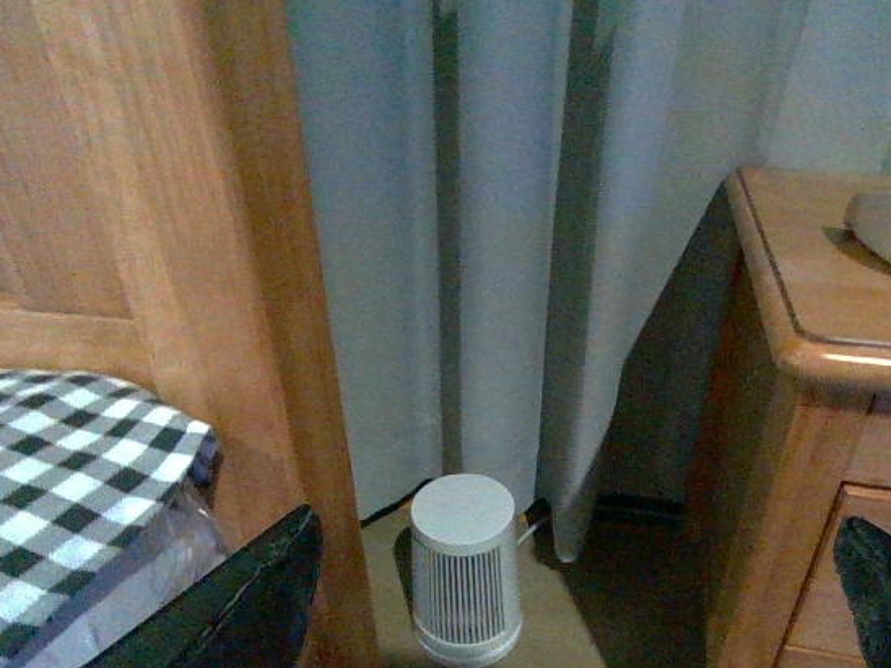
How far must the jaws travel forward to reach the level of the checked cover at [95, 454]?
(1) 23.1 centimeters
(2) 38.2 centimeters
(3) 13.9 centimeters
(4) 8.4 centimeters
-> (3)
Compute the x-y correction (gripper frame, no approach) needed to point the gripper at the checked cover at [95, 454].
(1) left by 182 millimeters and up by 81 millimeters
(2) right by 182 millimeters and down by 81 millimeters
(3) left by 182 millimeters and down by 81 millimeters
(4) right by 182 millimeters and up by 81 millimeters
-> (3)
